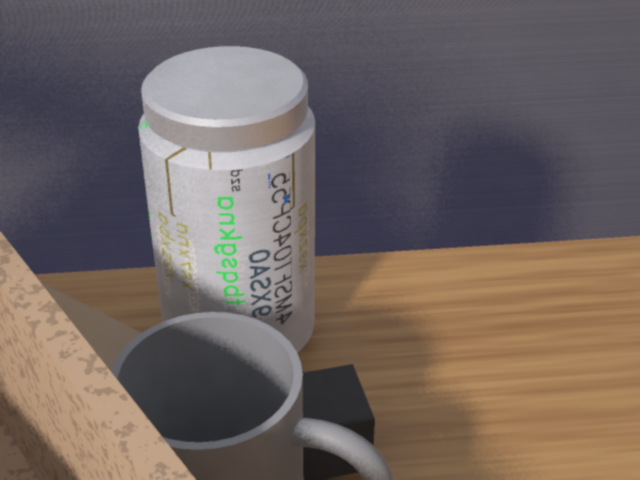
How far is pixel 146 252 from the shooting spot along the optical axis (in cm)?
97.2

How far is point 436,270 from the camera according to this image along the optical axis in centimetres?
53.0

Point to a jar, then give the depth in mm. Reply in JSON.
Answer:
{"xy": [232, 187], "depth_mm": 395}

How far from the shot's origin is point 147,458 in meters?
0.27

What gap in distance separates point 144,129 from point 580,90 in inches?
23.79

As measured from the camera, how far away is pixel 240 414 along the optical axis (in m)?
0.40

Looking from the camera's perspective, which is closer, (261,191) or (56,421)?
(56,421)

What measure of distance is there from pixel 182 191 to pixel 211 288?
50 millimetres

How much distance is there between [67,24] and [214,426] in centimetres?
52.1

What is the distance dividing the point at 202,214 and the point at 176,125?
1.56 inches

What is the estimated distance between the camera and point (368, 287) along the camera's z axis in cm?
51.8

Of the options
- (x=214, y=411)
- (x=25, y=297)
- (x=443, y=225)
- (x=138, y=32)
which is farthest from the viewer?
(x=443, y=225)

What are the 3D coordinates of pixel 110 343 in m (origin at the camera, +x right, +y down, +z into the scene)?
(-0.103, 0.051, 0.482)

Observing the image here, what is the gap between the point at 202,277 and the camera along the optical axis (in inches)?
16.71

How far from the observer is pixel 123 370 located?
0.35 m

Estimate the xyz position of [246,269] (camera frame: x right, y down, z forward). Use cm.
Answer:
(-3.2, 1.3, 42.1)

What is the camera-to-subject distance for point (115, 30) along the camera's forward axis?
0.83 meters

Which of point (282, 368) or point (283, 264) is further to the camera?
point (283, 264)
